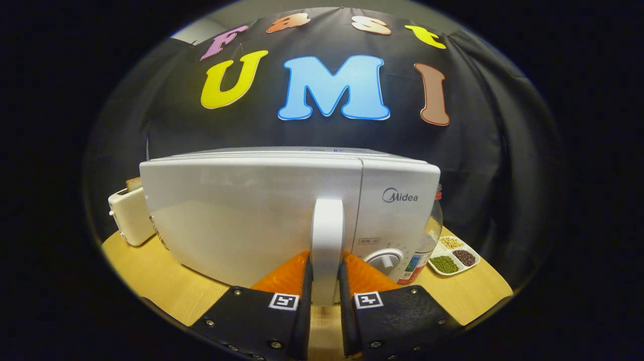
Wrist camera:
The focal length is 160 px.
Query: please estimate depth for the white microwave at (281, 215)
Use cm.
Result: That's 12.2 centimeters.
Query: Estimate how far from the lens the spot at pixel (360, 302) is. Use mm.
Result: 61 millimeters, roughly.
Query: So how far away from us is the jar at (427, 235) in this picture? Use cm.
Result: I'd say 16.7 centimeters.
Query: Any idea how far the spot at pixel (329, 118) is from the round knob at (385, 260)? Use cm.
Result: Around 45.7 centimeters.
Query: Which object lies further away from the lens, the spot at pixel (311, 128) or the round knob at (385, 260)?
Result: The spot at pixel (311, 128) is farther.
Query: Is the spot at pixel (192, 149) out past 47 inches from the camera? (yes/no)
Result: No.
